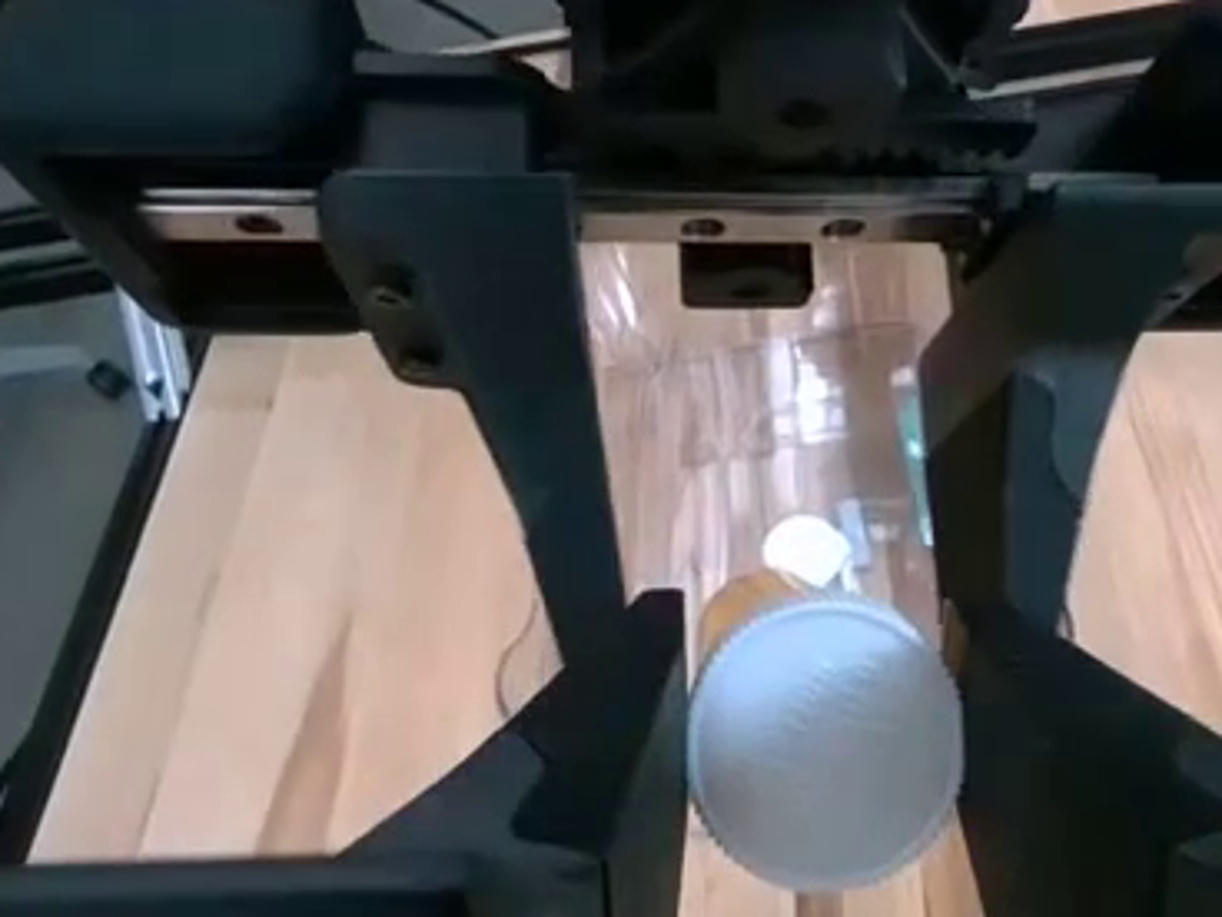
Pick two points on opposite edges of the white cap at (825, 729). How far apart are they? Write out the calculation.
Physical span ≈ 2.5 cm
Edge pixels: (825, 596), (825, 888)
Apparent span = 888 − 596 = 292 px
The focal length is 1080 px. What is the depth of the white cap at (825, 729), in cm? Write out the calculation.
Depth = focal length × physical span ÷ apparent span = 1080 × 2.5 ÷ 292 = 9.2 cm
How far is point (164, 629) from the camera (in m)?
0.490
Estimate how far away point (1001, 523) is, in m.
0.130
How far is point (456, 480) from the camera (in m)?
0.509
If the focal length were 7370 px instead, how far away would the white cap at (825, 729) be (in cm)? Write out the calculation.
Depth = focal length × physical span ÷ apparent span = 7370 × 2.5 ÷ 292 = 63.1 cm
